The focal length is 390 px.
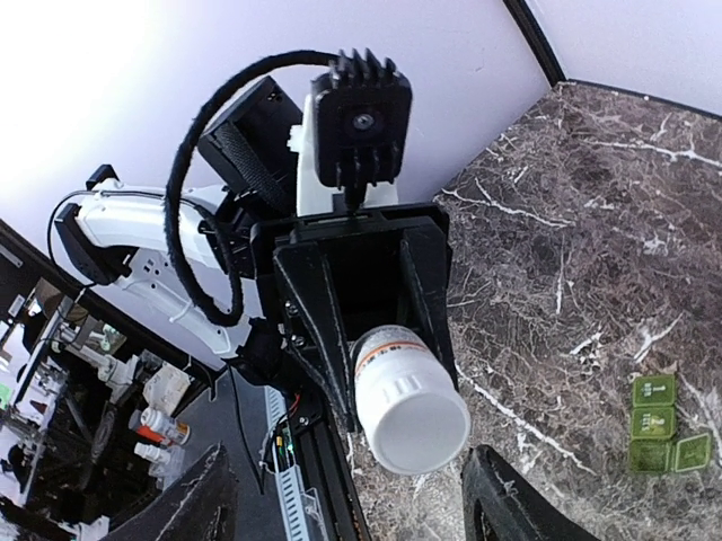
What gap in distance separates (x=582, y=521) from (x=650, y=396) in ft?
0.407

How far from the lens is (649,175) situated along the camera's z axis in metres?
0.392

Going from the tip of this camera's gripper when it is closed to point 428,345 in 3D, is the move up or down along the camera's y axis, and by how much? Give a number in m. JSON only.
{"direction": "up", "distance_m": 0.023}

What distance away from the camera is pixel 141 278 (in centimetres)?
42.9

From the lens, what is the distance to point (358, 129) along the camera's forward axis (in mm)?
135

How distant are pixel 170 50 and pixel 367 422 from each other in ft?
2.111

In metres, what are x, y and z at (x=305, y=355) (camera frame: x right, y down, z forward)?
(-0.021, 0.040, 0.179)

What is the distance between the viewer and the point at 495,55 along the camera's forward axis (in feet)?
2.112

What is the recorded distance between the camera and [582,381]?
0.329 m

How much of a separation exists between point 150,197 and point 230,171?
128mm

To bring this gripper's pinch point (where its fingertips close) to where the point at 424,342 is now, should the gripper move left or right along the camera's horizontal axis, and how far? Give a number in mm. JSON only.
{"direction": "right", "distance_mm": 28}

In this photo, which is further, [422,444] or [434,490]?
[434,490]

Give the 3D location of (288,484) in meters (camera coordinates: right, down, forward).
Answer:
(-0.090, 0.307, 0.496)

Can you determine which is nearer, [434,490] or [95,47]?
[434,490]

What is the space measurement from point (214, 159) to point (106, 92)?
18.66 inches

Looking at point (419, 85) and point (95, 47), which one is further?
point (419, 85)

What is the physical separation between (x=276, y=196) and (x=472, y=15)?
628 mm

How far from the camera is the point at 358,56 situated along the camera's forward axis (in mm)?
123

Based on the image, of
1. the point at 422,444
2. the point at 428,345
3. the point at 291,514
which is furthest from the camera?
the point at 291,514

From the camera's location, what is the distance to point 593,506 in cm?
24.8

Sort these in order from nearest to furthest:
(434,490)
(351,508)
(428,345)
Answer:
(428,345), (434,490), (351,508)

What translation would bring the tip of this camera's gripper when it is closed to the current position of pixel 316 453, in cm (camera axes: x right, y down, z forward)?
(-4.8, 20.5, 41.0)

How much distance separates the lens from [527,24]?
60.2 centimetres

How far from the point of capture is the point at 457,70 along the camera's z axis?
643 millimetres

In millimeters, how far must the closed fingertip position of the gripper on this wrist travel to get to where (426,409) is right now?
25

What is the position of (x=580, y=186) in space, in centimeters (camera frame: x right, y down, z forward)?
(32.2, -11.9, 46.9)

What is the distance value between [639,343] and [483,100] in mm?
555
